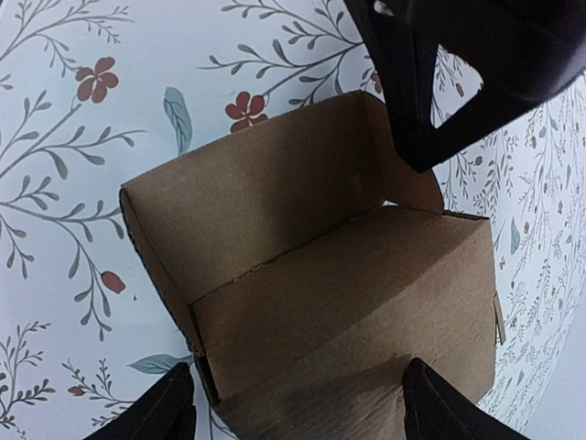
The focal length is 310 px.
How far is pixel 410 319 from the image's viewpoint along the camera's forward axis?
8.8cm

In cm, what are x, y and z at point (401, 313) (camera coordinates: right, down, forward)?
(3.2, 2.8, 8.6)

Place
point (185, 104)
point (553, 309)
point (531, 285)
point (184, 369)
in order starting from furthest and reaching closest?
point (553, 309), point (531, 285), point (185, 104), point (184, 369)

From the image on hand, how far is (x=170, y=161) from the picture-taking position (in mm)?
112

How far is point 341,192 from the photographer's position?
0.449 feet

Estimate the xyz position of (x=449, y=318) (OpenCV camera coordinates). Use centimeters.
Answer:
(5.4, 3.5, 9.6)

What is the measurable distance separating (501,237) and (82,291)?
0.883ft

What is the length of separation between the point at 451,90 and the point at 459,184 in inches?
2.35

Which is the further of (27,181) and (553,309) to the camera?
(553,309)

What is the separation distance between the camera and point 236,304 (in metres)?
0.108

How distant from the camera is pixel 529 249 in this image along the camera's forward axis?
0.773 feet

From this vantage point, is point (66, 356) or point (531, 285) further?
point (531, 285)

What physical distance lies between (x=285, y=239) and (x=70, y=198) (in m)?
0.089

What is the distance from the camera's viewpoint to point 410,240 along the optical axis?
107 millimetres

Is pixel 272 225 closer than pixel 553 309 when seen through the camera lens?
Yes

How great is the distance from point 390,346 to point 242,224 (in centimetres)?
7.1

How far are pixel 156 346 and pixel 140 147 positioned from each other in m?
0.083

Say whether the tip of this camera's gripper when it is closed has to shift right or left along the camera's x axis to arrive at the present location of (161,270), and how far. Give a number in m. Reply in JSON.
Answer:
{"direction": "left", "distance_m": 0.052}

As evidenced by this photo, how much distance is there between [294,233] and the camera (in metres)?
0.131

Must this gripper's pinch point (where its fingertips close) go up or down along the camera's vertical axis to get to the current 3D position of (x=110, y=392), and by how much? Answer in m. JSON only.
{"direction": "down", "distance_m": 0.028}

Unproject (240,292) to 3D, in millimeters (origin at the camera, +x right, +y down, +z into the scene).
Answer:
(-20, 28, 114)

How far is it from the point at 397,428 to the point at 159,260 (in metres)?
0.112

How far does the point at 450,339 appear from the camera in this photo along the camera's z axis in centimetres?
9.8

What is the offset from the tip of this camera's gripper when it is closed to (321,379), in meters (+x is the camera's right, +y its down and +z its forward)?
(0.006, -0.009, -0.016)

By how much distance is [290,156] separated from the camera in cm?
12.7

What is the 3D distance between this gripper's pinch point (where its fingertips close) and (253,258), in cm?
5.2

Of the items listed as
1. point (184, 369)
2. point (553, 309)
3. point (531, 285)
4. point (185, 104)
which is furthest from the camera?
point (553, 309)
